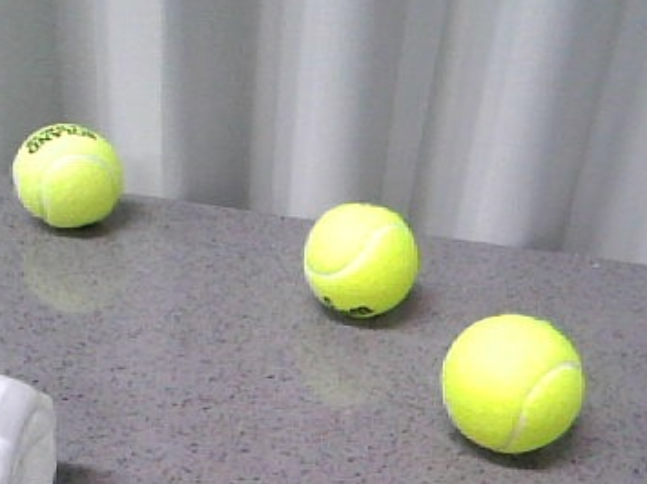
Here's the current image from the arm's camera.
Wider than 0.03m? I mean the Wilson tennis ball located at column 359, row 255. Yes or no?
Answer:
Yes
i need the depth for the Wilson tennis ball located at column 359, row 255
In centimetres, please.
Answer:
50.2cm
